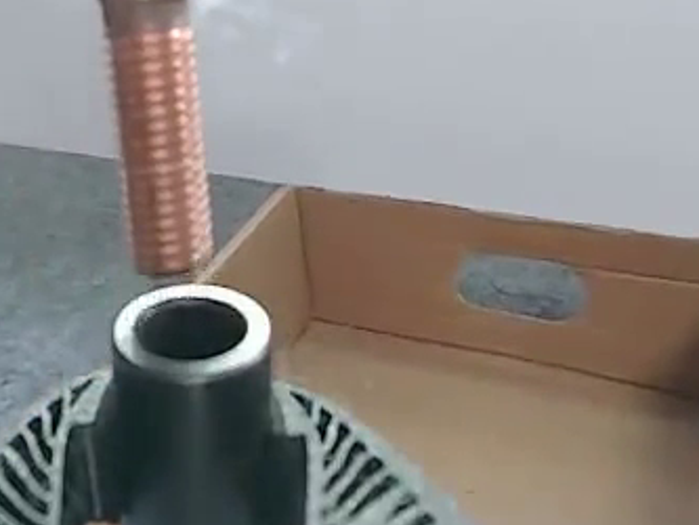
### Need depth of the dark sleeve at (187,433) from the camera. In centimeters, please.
Its depth is about 10.8 cm.

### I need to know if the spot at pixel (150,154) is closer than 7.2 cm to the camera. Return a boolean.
False

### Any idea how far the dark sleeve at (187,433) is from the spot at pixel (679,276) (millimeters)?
My estimate is 266 mm.

